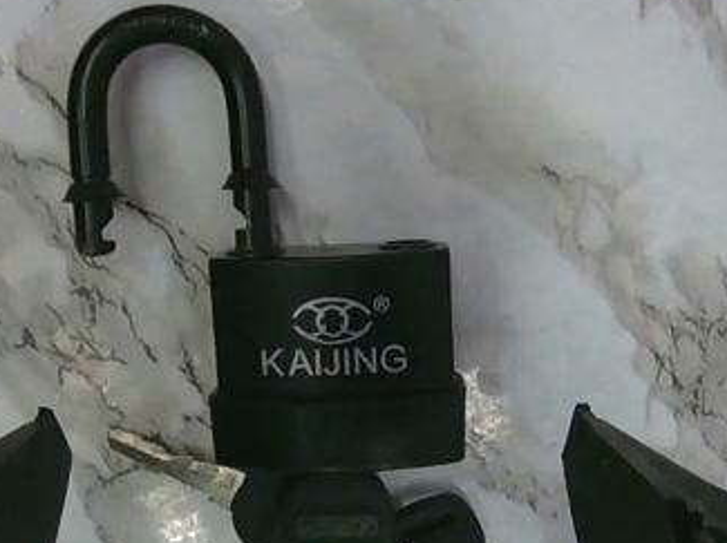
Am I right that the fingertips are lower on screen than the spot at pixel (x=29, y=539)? No.
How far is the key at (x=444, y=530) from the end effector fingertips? 8.1 centimetres.
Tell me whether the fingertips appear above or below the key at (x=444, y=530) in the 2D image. Above.
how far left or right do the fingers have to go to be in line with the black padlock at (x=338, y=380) 0.4 centimetres to the right.
